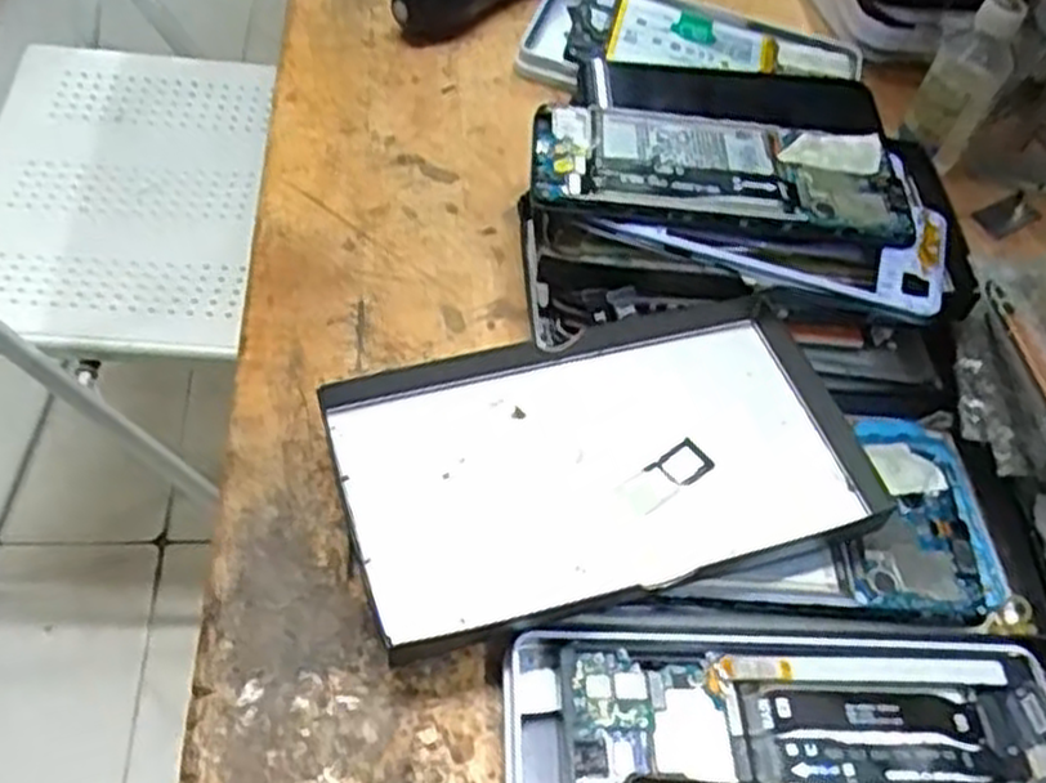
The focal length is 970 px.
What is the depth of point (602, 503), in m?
0.334
